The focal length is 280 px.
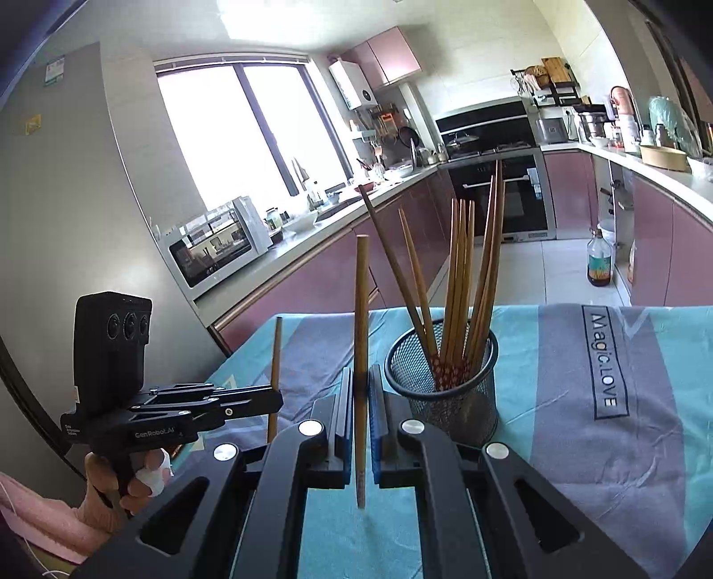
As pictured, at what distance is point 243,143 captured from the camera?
1.412 m

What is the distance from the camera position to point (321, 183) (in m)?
2.029

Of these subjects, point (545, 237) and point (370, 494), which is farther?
point (545, 237)

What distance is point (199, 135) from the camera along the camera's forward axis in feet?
3.768

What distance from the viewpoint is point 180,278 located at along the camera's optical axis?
30.33 inches

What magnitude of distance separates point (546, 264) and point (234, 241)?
192.2 centimetres

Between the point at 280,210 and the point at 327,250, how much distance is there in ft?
2.282

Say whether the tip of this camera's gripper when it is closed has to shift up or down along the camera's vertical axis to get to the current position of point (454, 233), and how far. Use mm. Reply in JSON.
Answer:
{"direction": "up", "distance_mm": 101}

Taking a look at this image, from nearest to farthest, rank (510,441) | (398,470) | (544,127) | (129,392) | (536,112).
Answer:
(398,470), (129,392), (510,441), (544,127), (536,112)

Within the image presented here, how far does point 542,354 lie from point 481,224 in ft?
7.290

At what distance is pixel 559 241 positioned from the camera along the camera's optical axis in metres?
1.764

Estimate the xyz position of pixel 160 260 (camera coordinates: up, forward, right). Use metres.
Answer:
(0.107, 0.487, -0.442)

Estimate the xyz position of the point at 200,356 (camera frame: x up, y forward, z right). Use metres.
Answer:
(-0.113, 0.565, -0.373)

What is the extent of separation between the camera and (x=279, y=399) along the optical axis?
0.181 meters

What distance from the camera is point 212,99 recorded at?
1172 mm

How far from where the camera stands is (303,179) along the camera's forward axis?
1.348 meters

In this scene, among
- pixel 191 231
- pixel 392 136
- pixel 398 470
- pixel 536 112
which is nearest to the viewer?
pixel 398 470

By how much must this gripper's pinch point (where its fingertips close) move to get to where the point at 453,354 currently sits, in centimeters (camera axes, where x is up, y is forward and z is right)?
(-0.2, 8.8, 7.8)

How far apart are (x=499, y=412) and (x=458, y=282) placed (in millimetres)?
134

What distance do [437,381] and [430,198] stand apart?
198.7 cm

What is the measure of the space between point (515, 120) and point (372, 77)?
1409 mm

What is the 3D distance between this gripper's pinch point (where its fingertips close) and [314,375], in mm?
279

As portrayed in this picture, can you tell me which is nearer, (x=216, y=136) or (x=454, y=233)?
(x=454, y=233)

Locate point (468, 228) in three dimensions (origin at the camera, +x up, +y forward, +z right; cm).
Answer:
(6.8, 21.4, 9.4)

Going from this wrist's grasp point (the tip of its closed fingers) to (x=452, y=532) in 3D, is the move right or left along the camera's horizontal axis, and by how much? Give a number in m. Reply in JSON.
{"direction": "right", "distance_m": 0.019}

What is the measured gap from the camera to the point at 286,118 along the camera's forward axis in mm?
1691

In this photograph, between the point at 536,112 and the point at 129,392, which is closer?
the point at 129,392
